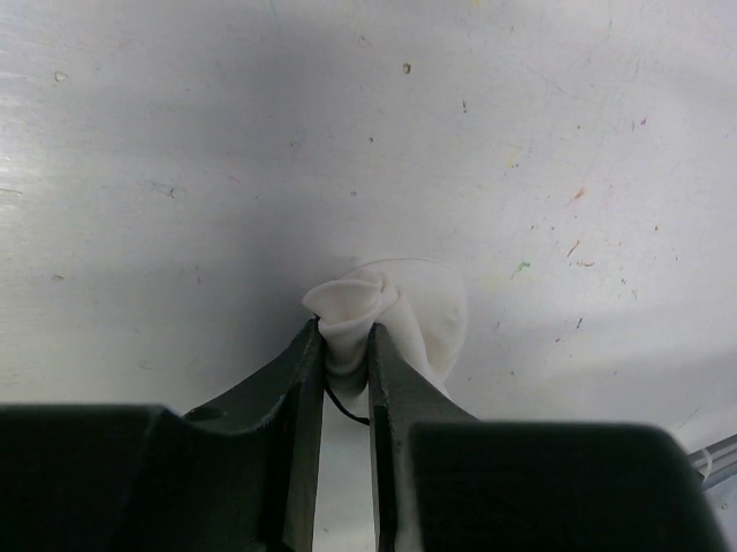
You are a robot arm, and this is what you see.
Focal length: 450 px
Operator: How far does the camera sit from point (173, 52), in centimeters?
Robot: 10.4 cm
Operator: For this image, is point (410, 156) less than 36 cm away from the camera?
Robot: yes
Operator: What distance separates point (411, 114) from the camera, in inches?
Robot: 5.5 in
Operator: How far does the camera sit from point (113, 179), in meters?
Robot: 0.110 m
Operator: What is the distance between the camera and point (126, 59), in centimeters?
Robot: 10.1 cm
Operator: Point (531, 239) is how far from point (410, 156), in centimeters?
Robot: 7.6 cm
